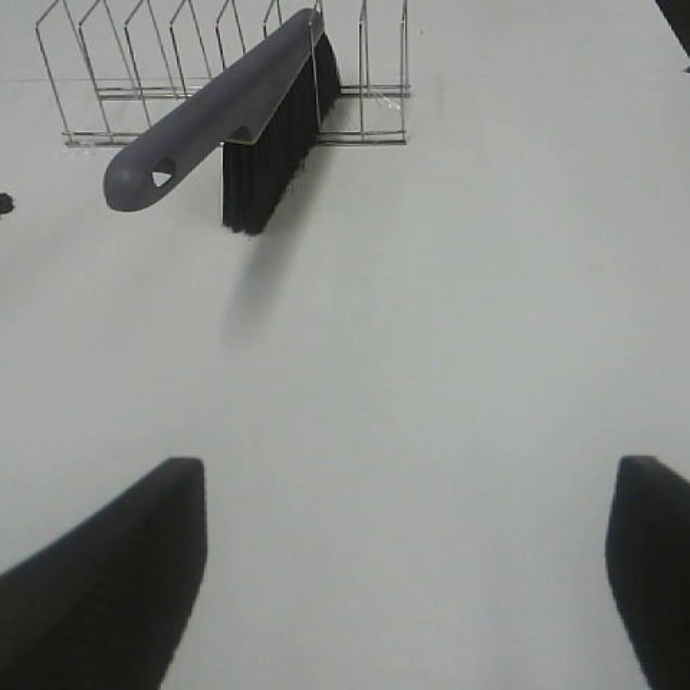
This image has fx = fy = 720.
To measure how far the purple-grey handle at (232,108) is from the gripper, holding the tape's zero end at the gripper, which way would the tape run as seen from the camera, right or left? -> Left
If the gripper swept sideways toward the brush at (265,108), which of its sides, right or left, would the gripper reach last, as seen from the camera? -> Left
If this photo were printed across a two-page spread, which page would the purple-grey handle at (232,108) be on, left or right? -> Left
